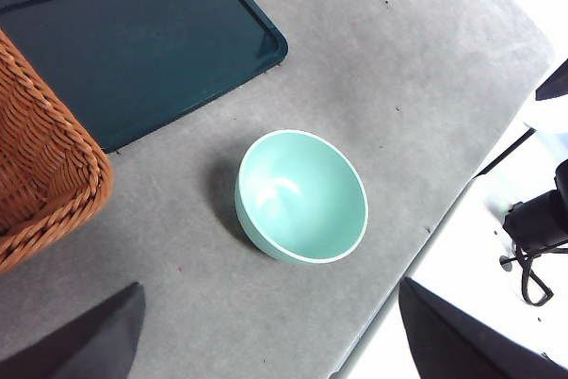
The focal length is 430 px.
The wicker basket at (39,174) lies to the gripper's left.
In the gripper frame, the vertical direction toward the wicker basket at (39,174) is down.
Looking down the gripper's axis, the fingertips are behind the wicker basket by 18.6 centimeters.
